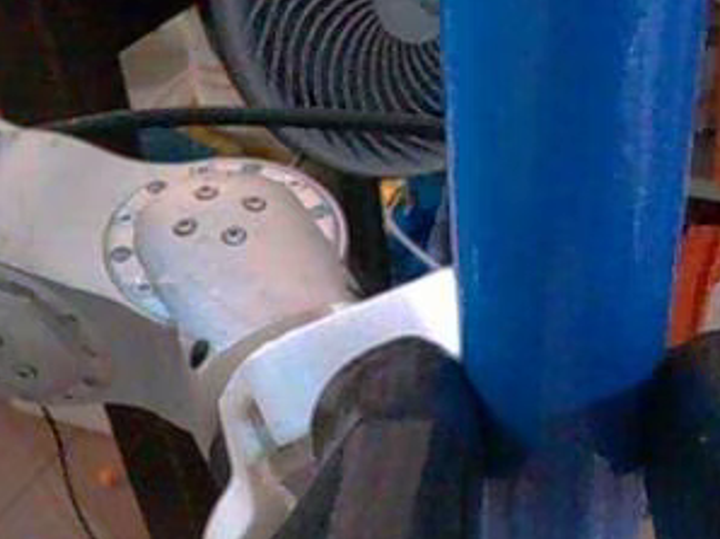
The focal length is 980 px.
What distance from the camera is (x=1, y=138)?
0.841 ft

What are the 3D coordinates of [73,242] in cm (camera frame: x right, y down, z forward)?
(-6.5, -0.6, 23.6)

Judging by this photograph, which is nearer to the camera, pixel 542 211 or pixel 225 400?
pixel 542 211

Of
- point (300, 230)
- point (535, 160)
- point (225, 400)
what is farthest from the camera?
point (300, 230)

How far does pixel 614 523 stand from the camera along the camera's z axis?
99 mm

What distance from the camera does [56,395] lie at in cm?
25.9

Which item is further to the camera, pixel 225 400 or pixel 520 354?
pixel 225 400

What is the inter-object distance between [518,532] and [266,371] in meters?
0.085

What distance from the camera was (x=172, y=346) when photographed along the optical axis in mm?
231

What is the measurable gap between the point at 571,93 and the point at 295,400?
0.111 m

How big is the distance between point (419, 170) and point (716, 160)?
30.5 centimetres

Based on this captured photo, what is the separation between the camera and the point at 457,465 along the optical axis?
0.263 feet

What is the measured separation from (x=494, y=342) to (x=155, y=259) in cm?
15.7

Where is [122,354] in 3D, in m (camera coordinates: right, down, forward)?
(-0.056, 0.021, 0.241)

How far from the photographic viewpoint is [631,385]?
3.47 inches

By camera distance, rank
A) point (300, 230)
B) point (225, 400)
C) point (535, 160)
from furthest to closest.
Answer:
1. point (300, 230)
2. point (225, 400)
3. point (535, 160)

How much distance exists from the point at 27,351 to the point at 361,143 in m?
0.510

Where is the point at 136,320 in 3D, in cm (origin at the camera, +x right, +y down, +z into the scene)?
(-5.0, 1.2, 23.1)

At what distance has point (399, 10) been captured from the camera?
705mm

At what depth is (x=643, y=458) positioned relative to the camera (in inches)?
3.72

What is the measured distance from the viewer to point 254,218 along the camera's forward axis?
24.2 cm

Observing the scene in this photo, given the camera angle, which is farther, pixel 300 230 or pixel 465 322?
pixel 300 230
